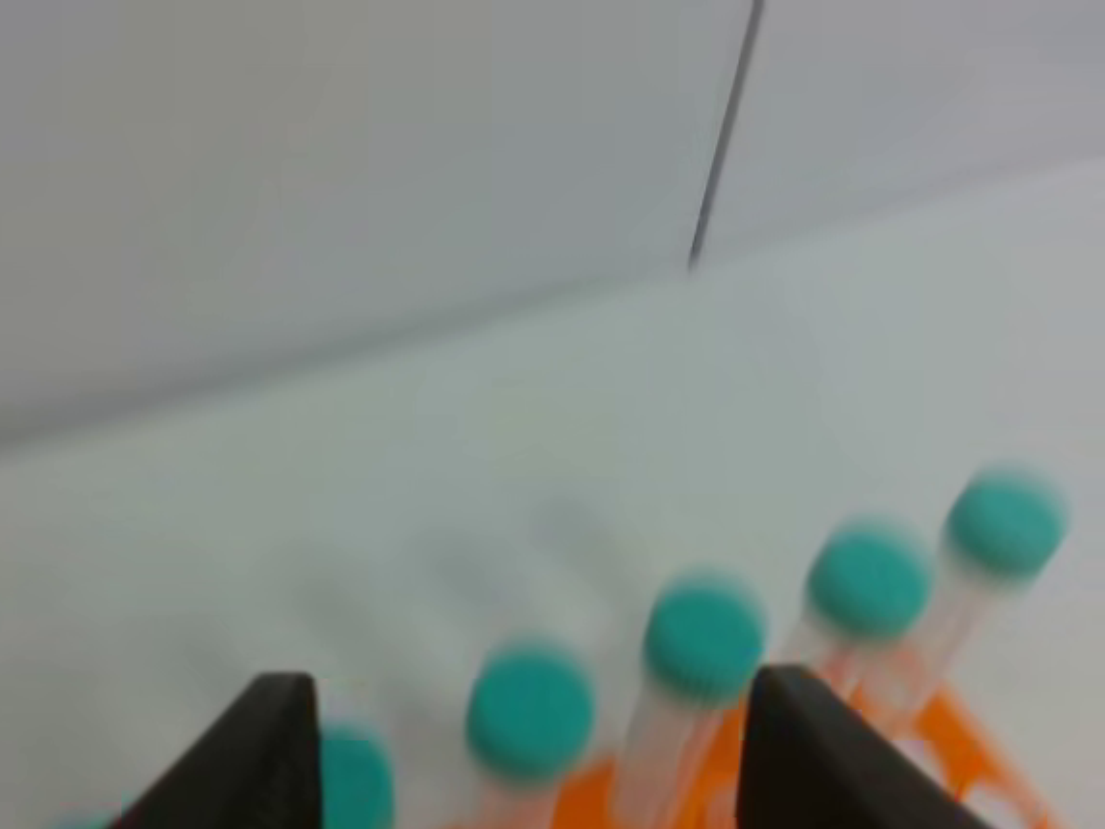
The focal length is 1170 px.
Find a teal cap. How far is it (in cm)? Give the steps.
Pixel: (704, 641)
Endpoints: (648, 623), (760, 651)
Size in pixels = sqrt((760 - 648)**2 + (651 - 623)**2) = 115 px
Real size ~ 2.1 cm
Depth = focal length * real size / size in pixels = 1170 * 2.1 / 115 = 21.4 cm
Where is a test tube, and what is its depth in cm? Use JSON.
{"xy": [533, 698], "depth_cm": 20.1}
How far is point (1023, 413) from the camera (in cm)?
47.8
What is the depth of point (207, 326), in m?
0.41
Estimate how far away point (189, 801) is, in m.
0.09
